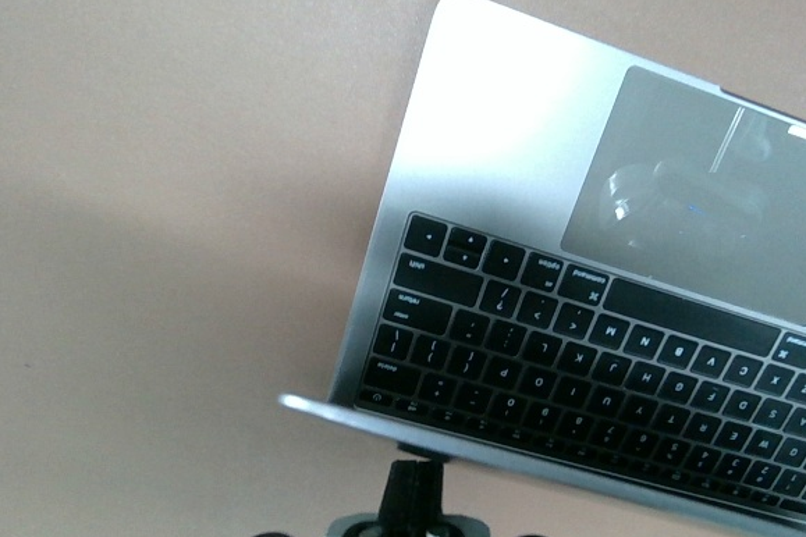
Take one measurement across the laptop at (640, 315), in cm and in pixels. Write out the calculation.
True span ≈ 20.9 cm
Edges: (584, 488), (715, 87)
Span in pixels = √((715 - 584)² + (488 - 87)²) = 422 px
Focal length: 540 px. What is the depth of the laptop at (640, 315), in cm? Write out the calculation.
Distance = focal length × true span / span in pixels = 540 × 20.9 / 422 = 26.7 cm
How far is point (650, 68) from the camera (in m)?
0.227
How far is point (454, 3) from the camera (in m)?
0.218
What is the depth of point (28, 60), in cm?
22.5
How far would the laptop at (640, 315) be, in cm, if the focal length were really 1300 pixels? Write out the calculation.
Distance = focal length × true span / span in pixels = 1300 × 20.9 / 422 = 64.4 cm
